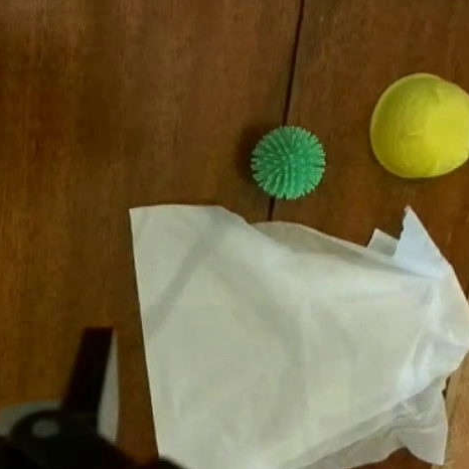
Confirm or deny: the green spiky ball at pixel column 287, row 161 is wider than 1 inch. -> Yes.
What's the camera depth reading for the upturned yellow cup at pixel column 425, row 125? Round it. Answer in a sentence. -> The camera is separated from the upturned yellow cup at pixel column 425, row 125 by 16 inches.
